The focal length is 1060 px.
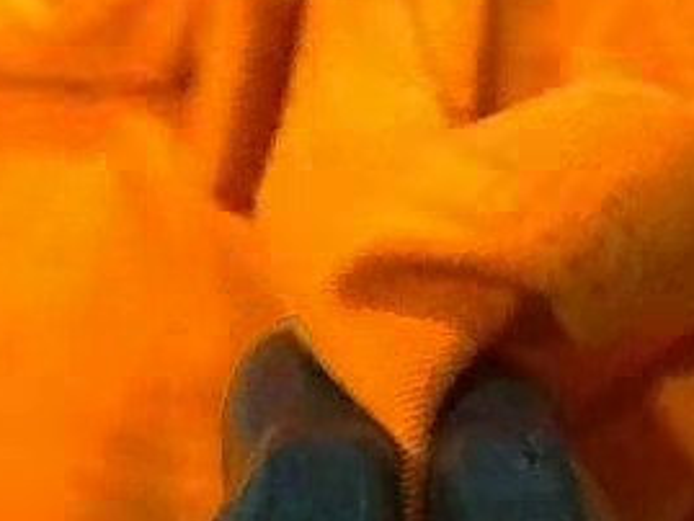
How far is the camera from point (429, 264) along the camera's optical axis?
79mm

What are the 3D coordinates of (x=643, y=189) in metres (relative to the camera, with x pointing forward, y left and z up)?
(0.085, -0.023, 0.005)

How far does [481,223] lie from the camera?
0.263 ft

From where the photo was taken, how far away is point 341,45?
4.51 inches

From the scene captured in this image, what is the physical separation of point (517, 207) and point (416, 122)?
0.021 m

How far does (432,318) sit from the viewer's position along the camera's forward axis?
0.079m

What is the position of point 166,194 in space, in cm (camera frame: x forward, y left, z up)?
(14.5, 2.5, 0.9)

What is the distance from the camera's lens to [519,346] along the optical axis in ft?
0.275

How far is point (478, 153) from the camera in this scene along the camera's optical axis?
0.084m

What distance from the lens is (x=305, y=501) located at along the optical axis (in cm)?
6.7

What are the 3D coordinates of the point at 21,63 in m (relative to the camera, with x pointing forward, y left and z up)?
(0.152, 0.047, 0.028)

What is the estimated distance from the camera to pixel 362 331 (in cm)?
7.9

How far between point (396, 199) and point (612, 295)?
0.019 meters

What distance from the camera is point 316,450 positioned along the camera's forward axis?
0.232 feet
